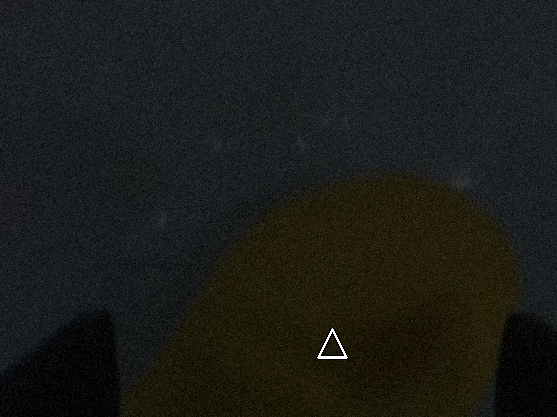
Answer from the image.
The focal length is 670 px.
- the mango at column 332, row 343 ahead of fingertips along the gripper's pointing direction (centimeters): 1.4
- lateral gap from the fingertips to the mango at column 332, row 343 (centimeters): right by 0.6
